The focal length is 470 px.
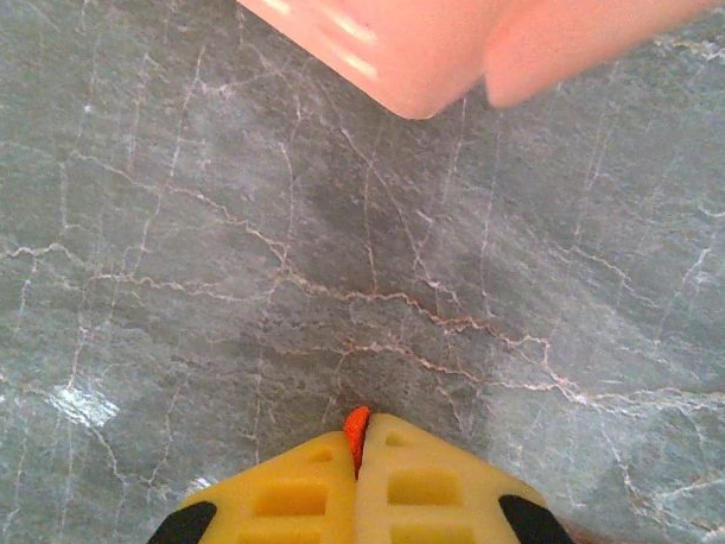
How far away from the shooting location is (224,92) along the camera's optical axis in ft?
0.284

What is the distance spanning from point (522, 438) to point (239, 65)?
0.092 metres

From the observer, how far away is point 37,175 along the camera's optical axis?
0.089m

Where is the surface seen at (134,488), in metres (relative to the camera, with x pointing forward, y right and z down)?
(0.098, -0.049, 0.046)

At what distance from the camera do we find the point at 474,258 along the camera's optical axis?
91mm

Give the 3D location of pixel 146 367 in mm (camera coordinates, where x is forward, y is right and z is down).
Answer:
(94, -44, 20)

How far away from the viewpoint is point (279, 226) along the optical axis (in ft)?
0.296

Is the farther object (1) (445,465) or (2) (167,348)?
(2) (167,348)

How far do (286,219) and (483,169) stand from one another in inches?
1.52

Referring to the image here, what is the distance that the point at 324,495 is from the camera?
0.223 ft

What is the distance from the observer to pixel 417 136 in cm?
8.8

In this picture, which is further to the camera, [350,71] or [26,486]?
[26,486]

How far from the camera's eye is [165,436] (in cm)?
9.6

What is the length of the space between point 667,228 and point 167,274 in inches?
3.85

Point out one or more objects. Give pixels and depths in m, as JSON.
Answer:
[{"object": "orange t-shirt", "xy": [356, 428], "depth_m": 0.088}]

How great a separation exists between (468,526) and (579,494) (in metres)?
0.054

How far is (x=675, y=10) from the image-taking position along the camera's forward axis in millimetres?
85
